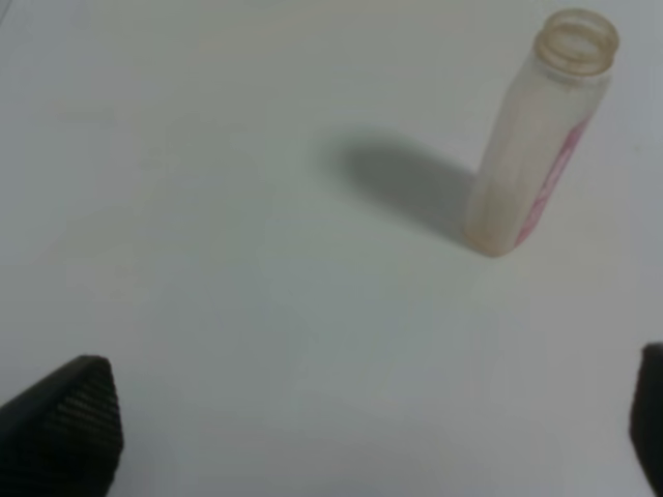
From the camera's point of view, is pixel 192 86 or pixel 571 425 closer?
pixel 571 425

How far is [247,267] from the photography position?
39.4cm

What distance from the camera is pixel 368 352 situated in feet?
1.191

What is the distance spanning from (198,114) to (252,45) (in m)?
0.094

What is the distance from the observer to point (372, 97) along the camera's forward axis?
0.497m

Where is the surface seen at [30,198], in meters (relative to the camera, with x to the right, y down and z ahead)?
(-0.202, -0.036, 0.417)

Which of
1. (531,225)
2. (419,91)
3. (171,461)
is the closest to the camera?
(171,461)

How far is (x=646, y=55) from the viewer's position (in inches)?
21.77

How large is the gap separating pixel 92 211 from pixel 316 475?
225 millimetres

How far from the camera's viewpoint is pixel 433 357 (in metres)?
0.364

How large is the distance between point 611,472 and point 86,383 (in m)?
0.301

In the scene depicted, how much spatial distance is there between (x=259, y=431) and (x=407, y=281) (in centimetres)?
13.1

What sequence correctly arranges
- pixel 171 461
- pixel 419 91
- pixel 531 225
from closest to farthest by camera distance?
pixel 171 461 < pixel 531 225 < pixel 419 91

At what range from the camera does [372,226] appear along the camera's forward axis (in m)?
0.421

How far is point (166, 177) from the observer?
1.429ft

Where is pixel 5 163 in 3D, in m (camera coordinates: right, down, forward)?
(-0.227, -0.061, 0.435)

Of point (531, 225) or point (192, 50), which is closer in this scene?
point (531, 225)

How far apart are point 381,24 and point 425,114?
0.120m

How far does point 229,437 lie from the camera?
0.327m

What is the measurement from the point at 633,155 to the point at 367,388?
0.926 ft

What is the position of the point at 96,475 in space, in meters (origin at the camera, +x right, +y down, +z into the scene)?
(-0.044, 0.041, 0.115)

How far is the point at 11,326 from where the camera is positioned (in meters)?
0.358

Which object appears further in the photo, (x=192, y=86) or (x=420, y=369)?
(x=192, y=86)
